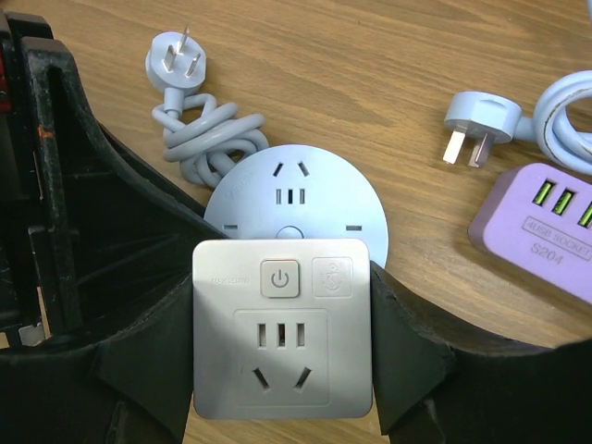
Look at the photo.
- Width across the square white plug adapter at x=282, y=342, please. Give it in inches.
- 2.2 in
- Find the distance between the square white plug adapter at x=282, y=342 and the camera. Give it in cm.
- 11.7 cm
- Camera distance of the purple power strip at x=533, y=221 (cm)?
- 17.4 cm
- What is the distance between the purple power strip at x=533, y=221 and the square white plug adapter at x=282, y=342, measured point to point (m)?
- 0.137 m
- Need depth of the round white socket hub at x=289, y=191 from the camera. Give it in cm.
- 18.3 cm
